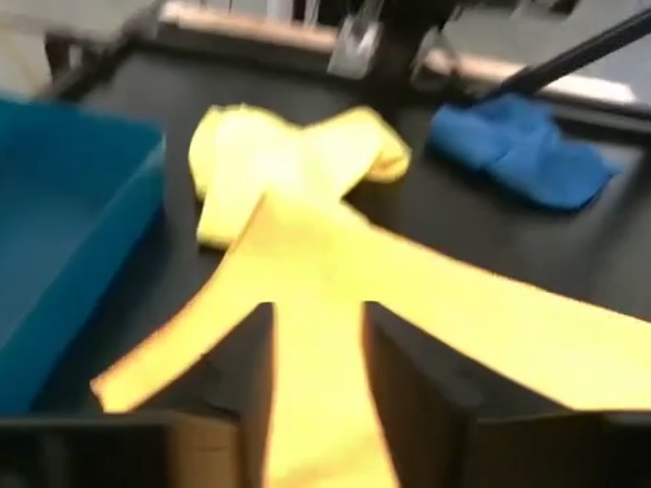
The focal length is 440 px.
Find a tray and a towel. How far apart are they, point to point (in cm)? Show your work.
Tray: at (0, 209), depth ≈ 37.4 cm
Towel: at (498, 136), depth ≈ 46.5 cm
Gap in the image plane ≈ 48.0 cm
Depth gap = 46.5 - 37.4 = 9.1 cm
Straight-line distance = √(gap in the image plane² + depth gap²) = √(48.0² + 9.1²) = 48.9 cm
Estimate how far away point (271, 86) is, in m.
0.56
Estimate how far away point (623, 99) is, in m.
0.58
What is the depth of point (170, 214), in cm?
38.9
